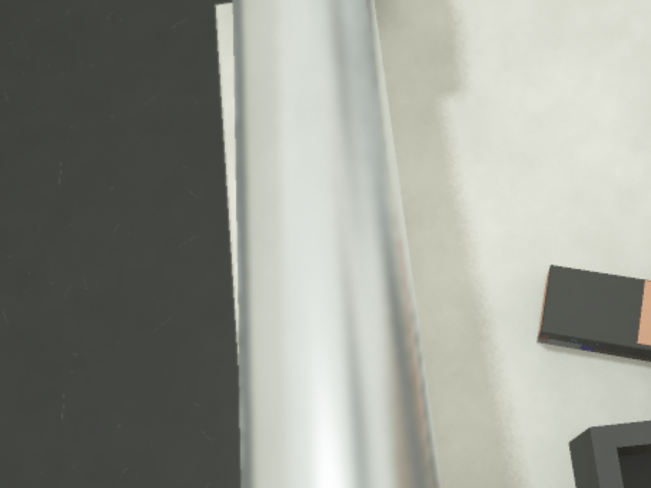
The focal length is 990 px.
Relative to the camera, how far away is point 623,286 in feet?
1.99

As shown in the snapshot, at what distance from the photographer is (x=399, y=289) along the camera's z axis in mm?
294

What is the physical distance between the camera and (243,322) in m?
0.30

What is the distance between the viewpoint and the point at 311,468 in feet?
0.83

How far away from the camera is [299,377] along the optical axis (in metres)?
0.27

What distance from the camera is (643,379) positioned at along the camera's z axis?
629 mm

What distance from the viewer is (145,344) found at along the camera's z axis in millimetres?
1562

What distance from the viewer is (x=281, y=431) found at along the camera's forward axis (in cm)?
26.3

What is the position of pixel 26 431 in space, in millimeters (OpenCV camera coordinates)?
(-466, 292, 1553)

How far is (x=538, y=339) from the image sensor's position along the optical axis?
63.4 cm

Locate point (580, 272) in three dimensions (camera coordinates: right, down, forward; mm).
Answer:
(159, 18, 614)
